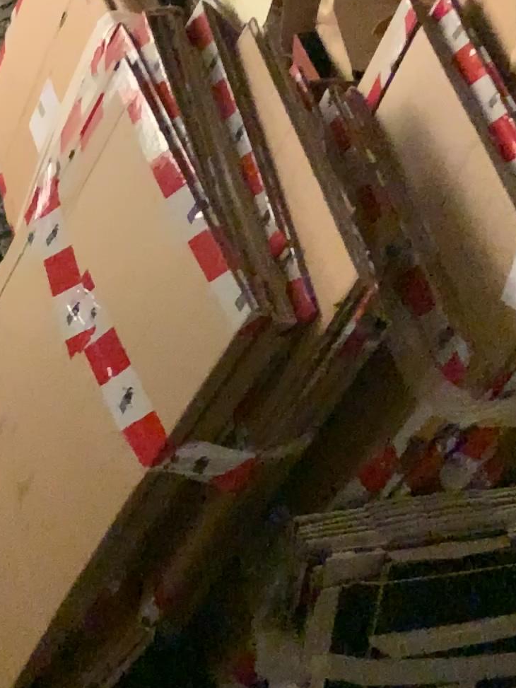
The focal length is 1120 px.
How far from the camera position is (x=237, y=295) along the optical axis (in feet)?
4.11

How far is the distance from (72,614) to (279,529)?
328 mm

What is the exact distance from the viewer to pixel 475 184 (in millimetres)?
1367

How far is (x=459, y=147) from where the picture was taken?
1.39m

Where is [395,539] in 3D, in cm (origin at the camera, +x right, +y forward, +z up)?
(16, 137, -23)

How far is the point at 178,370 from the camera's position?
1.34 m

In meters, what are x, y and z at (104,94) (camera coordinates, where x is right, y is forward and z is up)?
(-0.22, 1.57, 0.35)

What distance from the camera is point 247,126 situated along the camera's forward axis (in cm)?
142

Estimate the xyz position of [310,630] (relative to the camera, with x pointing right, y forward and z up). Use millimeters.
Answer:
(64, 1427, -348)

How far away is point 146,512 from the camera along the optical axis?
1463mm

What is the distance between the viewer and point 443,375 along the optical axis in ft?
4.35

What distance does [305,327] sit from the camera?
1.26m

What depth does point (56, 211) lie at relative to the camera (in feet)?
5.33
